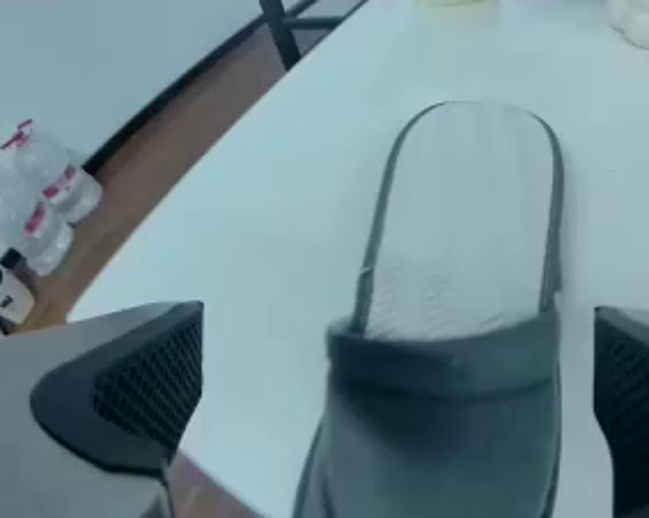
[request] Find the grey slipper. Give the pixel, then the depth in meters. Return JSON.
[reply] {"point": [450, 237], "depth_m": 0.212}
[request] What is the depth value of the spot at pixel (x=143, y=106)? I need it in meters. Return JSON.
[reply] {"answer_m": 2.168}
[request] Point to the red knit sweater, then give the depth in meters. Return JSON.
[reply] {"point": null, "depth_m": null}
